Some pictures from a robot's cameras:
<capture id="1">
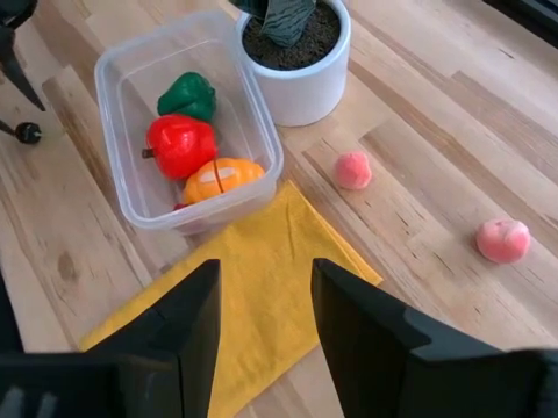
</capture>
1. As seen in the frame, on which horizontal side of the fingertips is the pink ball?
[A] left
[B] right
[B]
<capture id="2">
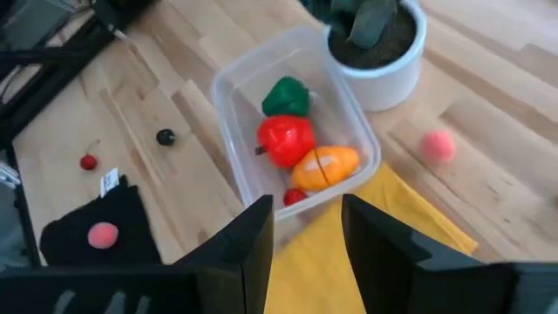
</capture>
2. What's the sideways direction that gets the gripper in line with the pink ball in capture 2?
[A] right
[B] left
[A]
